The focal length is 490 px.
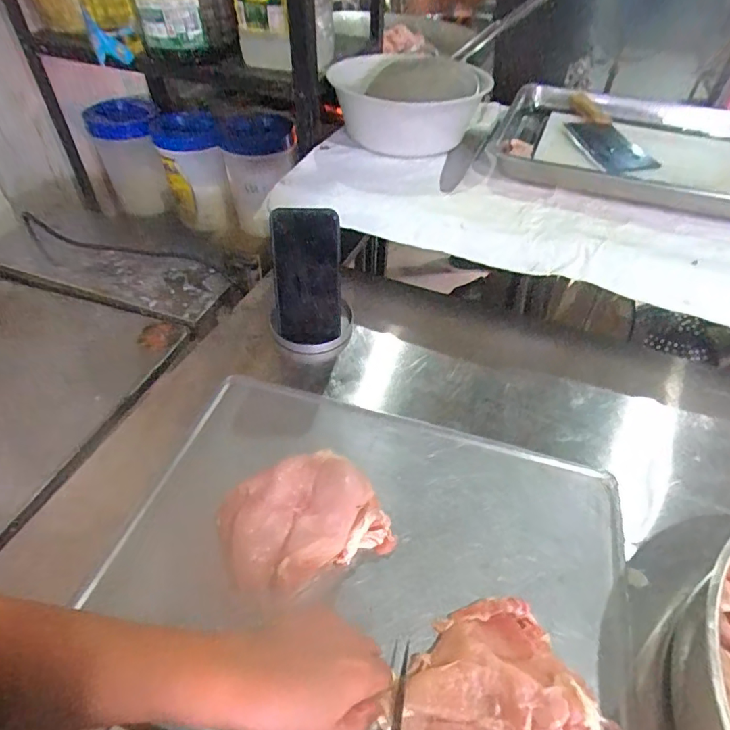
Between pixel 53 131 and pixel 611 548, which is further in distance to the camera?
pixel 53 131

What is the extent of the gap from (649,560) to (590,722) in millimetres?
173

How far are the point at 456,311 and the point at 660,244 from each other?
277 millimetres

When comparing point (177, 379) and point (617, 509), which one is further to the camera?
point (177, 379)

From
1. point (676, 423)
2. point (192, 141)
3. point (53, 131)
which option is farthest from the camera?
point (192, 141)

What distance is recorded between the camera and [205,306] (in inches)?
29.73

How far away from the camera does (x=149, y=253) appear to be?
0.80m

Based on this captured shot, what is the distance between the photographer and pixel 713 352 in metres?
0.62

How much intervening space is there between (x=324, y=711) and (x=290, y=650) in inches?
1.63

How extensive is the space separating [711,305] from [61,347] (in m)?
0.86

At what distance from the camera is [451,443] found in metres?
0.54

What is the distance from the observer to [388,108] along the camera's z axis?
771 millimetres

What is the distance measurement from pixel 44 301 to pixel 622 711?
2.854ft

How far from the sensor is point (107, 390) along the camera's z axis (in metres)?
0.63

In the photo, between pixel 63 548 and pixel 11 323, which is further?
pixel 11 323

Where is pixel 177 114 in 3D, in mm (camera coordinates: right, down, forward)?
(-428, -572, 1123)

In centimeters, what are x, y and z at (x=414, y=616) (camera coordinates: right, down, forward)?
(4.2, 21.4, 42.0)

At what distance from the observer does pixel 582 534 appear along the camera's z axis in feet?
1.54

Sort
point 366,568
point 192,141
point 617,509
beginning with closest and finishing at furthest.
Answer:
1. point 366,568
2. point 617,509
3. point 192,141

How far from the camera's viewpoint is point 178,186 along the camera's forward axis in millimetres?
1209

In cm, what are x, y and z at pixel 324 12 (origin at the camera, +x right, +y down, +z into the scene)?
(-7.5, -64.4, 89.8)

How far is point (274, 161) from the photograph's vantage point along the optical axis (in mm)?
1020

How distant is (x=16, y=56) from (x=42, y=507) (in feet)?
2.86
